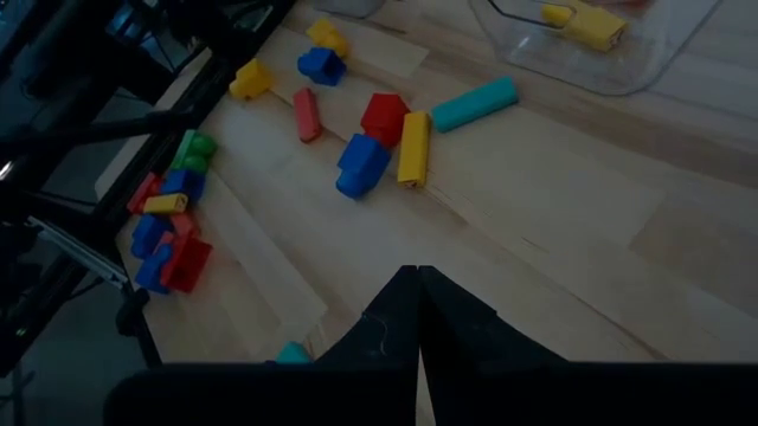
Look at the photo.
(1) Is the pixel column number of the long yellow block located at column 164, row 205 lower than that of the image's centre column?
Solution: Yes
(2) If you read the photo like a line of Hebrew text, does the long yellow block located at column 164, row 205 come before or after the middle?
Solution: After
